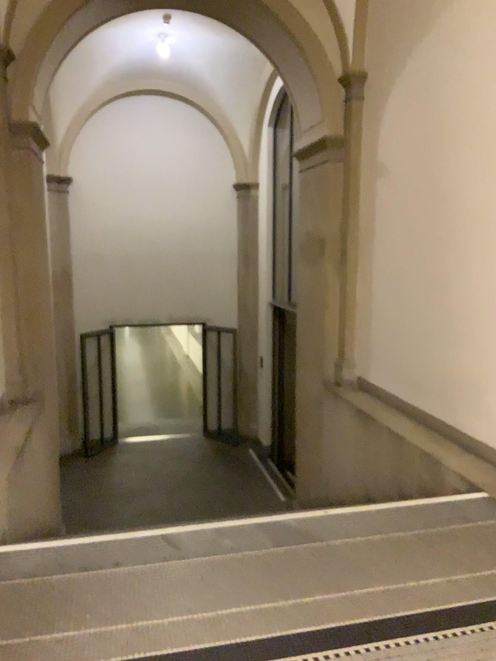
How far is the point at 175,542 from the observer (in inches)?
108

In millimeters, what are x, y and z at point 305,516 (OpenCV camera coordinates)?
(305, 1028, 3039)

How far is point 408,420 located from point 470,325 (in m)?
1.15

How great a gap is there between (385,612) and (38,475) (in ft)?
9.31

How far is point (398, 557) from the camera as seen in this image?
266cm

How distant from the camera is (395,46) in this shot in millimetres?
4914

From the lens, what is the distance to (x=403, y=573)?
2.53 m

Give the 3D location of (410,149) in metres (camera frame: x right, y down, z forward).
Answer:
(1.36, -1.50, 4.66)

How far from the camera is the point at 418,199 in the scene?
4.56 meters

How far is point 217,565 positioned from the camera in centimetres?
257

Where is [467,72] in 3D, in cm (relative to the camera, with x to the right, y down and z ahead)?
(152, -178, 386)

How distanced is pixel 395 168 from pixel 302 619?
3914 millimetres

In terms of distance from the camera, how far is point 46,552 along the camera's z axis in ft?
8.74

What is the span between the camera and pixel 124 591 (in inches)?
94.2

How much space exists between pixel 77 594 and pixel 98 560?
0.83 ft

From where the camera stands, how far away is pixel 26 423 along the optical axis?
171 inches

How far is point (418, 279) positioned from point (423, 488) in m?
1.67
